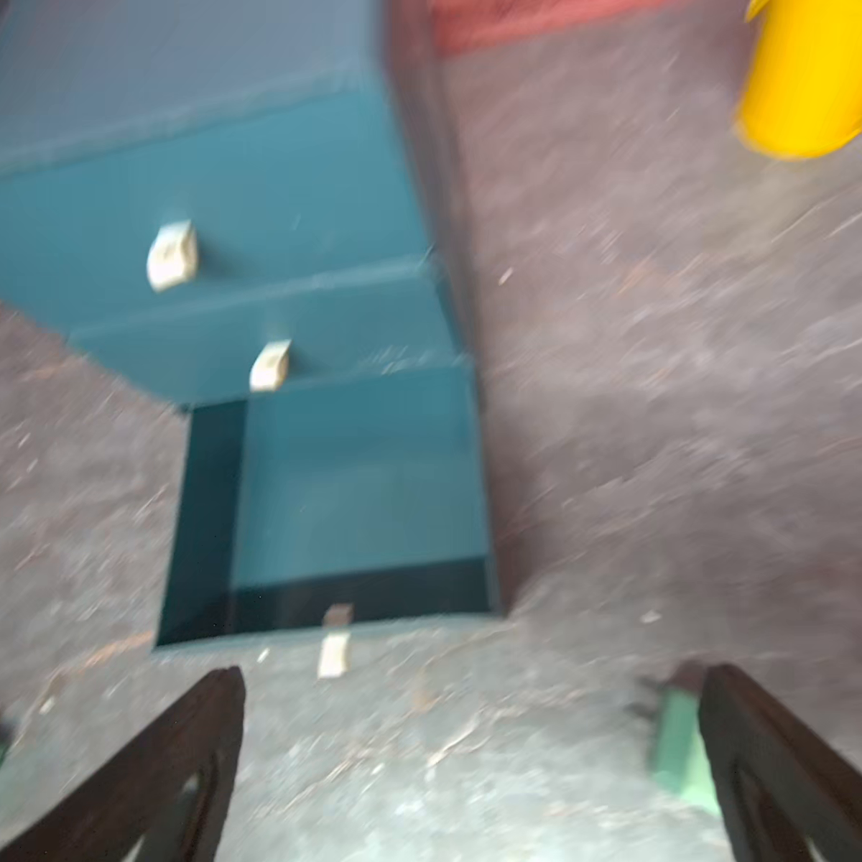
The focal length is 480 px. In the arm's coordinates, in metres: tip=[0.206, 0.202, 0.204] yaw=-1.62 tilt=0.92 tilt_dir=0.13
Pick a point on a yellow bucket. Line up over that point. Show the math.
Yellow bucket: at (834, 49)
Spot straight below the gripper: (543, 676)
Gap right in the picture ≈ 0.211 m
Gap up in the picture ≈ 0.343 m
Picture right, in the arm's axes = (cos(yaw), sin(yaw)) = (cos(-1.62), sin(-1.62)) = (-0.049, -0.999)
Picture up, in the arm's axes = (-sin(yaw), cos(yaw)) = (0.999, -0.049)
Move = gap right × picture right + gap up × picture up = 0.211 × (-0.049, -0.999) + 0.343 × (0.999, -0.049) = (0.332, -0.228) m
New position = tip + move = (0.206, 0.202) + (0.332, -0.228) = (0.538, -0.026) m
Length of the move = √(0.332² + (-0.228)²) = 0.403 m
Lined up already (within 0.02 m)? 0.403 ≥ 0.02, so no
